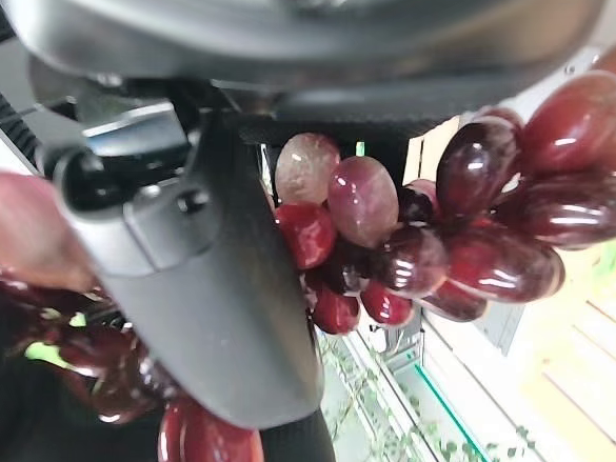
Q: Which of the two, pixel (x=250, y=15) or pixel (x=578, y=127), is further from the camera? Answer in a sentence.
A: That's pixel (x=578, y=127).
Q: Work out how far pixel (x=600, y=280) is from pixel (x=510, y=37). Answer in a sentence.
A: That's roughly 0.598 meters.
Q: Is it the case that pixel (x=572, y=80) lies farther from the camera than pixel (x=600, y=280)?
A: No
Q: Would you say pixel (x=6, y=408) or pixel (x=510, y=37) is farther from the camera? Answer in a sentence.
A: Pixel (x=6, y=408) is the more distant one.
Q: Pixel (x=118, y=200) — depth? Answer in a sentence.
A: It's roughly 0.055 meters from the lens.
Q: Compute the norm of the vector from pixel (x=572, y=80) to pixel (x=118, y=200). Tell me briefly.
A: About 0.119 meters, straight-line.
